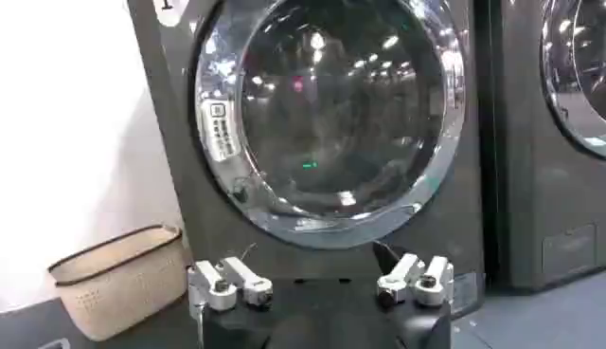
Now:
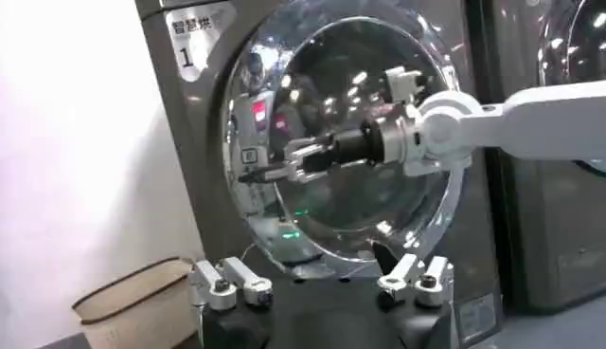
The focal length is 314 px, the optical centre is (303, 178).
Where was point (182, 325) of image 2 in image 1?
[166, 289]
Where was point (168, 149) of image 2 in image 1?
[155, 113]
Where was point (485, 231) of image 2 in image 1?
[474, 209]
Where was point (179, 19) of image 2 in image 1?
out of view
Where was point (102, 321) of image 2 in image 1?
[79, 283]
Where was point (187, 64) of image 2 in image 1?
[165, 6]
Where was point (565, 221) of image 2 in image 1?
[555, 203]
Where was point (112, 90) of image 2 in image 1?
[96, 47]
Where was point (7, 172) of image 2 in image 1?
out of view
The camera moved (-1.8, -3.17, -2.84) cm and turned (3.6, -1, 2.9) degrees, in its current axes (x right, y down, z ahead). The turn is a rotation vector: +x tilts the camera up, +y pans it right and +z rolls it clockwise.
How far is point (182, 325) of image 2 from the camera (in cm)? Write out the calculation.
Match in image 1: (166, 289)
Lens distortion: small
Corrected for the turn = (166, 289) rotated by (-3.6, 1, -2.9) degrees = (175, 318)
Parallax in x = 175 - 182 = -7 px, too small to triangulate
Estimated depth: about 101.9 cm
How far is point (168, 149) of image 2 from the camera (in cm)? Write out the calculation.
Match in image 1: (155, 113)
Lens distortion: small
Corrected for the turn = (155, 113) rotated by (-3.6, 1, -2.9) degrees = (161, 141)
Parallax in y = 141 - 149 = -8 px, too small to triangulate
Estimated depth: about 139.1 cm
